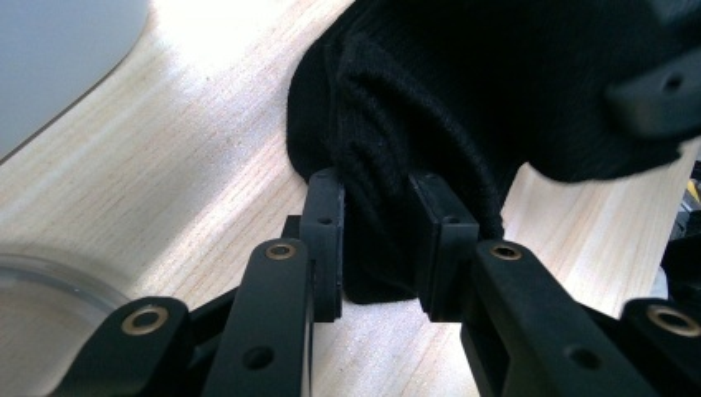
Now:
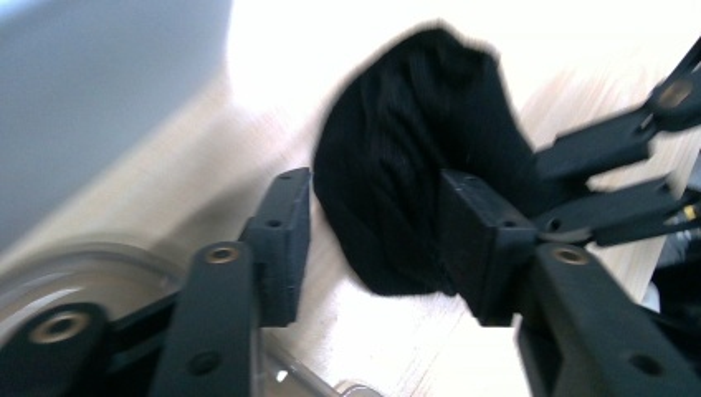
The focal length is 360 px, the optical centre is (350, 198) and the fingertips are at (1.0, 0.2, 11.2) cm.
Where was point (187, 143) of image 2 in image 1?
[106, 127]
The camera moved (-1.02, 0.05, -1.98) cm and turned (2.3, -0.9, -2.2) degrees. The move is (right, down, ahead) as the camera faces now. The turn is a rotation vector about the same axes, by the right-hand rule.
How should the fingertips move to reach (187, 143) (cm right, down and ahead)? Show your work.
In image 1: (106, 127)
Lens distortion: small
With the camera's turn undone = (106, 127) rotated by (-2.3, 0.9, 2.2) degrees = (119, 134)
Shift in x = 119 − 187 = -68 px
Pixels from centre = 119 − 350 = -231 px
Depth = (focal length × move right − pixels from centre × move ahead) ÷ shift = (360 × (-1.02) − (-231) × (-1.98)) ÷ (-68) = (-367.2 − 457.38) ÷ (-68) = -824.58 ÷ (-68) = 12.1 cm
Right of the camera = (x − centre x) × depth ÷ focal length = (187 − 350) × 12.1 ÷ 360 = -5.5 cm
Down from the camera = (y − centre y) × depth ÷ focal length = (143 − 198) × 12.1 ÷ 360 = -1.8 cm
Offset = (right, down, depth) − fingertips = (-5.5, -1.8, 12.1) − (1.0, 0.2, 11.2) = (-6.5, -2.0, 0.9) cm
Is that point where the fingertips would close? no
